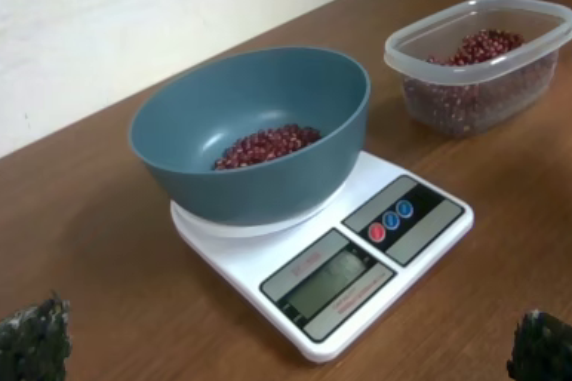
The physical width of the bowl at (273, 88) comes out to 15.4 cm.
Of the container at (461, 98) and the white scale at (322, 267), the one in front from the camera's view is the white scale.
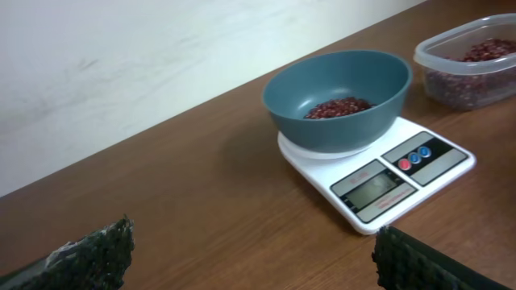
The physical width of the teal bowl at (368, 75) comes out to 13.7 cm.
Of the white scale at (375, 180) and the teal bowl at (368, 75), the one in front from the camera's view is the white scale.
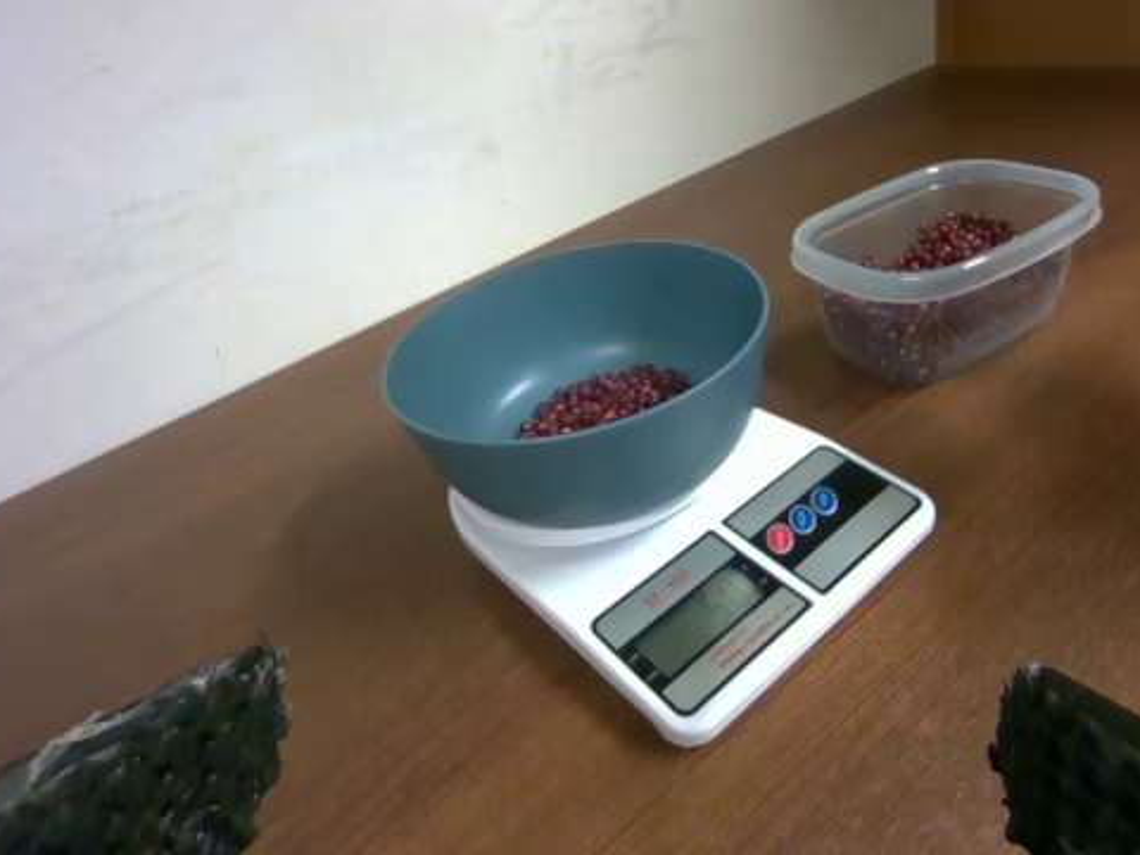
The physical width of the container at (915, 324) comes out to 16.0 cm.
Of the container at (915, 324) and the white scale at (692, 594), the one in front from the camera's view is the white scale.
